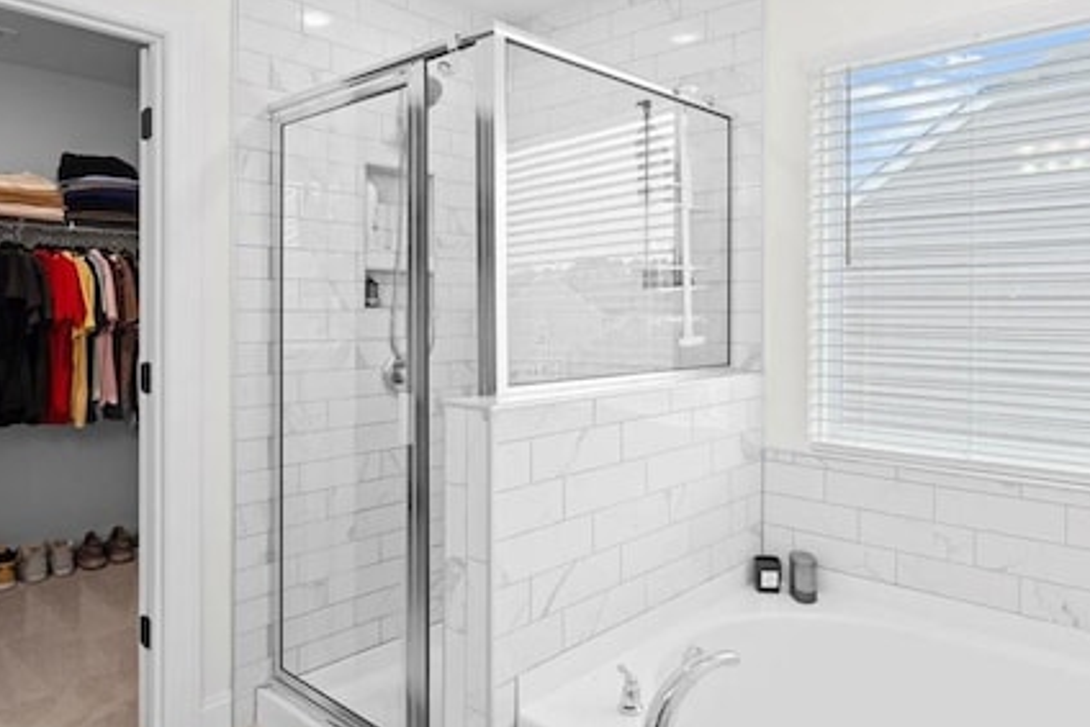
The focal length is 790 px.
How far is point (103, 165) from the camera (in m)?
3.741
